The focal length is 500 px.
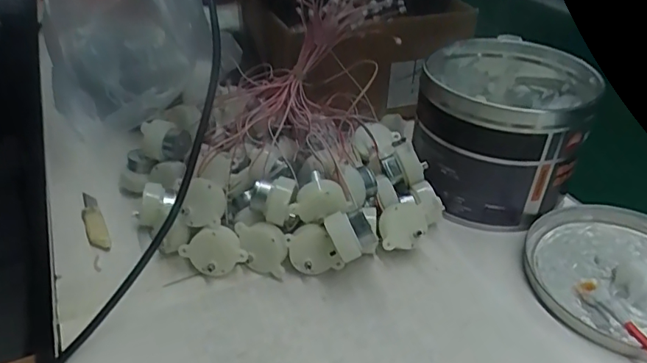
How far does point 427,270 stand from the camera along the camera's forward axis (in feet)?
1.12

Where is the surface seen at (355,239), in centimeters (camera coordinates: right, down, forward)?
(2.0, 3.7, 31.7)

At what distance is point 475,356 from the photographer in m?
0.29

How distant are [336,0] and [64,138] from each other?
0.29 m

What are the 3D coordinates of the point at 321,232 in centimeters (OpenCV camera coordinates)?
(-0.1, 3.3, 32.5)

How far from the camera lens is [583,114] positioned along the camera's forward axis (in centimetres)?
33.6

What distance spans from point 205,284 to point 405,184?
0.527 ft

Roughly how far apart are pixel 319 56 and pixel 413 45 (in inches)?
4.73

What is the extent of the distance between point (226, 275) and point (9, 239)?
3.576 feet

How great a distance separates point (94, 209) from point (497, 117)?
30.2 cm

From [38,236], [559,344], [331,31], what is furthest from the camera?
[38,236]

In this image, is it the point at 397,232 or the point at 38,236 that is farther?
the point at 38,236

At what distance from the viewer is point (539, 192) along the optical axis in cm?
36.0

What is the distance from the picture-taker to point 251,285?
329 mm

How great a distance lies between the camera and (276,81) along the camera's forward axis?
1.292 feet

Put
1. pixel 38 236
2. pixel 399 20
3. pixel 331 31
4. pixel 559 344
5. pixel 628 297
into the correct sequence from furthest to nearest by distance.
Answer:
pixel 38 236
pixel 399 20
pixel 331 31
pixel 628 297
pixel 559 344

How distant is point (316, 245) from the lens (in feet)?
1.07

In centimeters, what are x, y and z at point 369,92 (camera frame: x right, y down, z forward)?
(4.1, -8.1, 45.5)

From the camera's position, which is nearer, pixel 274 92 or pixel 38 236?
pixel 274 92

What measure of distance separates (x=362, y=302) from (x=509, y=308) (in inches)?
3.64

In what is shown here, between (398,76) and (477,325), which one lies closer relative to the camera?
(477,325)

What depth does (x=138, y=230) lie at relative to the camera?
36.7 centimetres

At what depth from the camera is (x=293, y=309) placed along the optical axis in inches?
12.34
